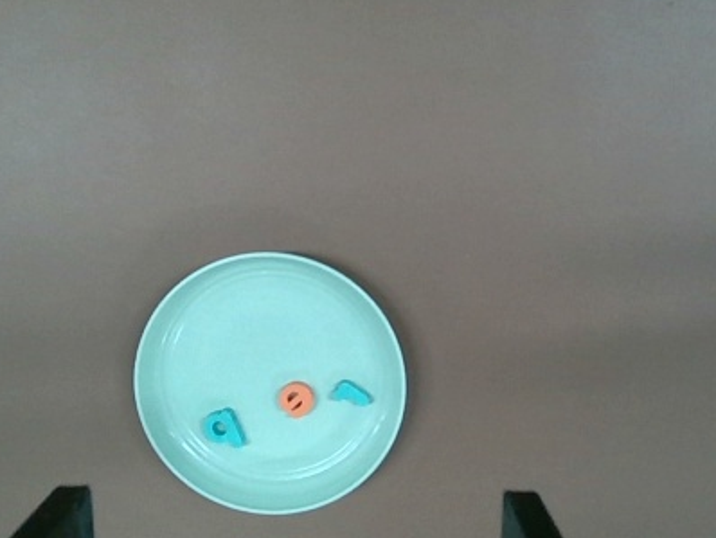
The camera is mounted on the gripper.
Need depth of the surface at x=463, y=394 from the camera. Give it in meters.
The camera is 0.527 meters from the surface at x=463, y=394.
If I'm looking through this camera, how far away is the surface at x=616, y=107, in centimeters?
The surface at x=616, y=107 sits about 48.6 centimeters away.
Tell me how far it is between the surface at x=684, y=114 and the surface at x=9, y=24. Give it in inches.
Roughly 19.0 inches in a straight line.
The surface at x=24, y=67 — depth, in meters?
0.492 meters, roughly.
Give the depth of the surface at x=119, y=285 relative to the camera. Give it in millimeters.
Close to 519 millimeters.
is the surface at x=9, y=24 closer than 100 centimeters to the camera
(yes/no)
Yes.
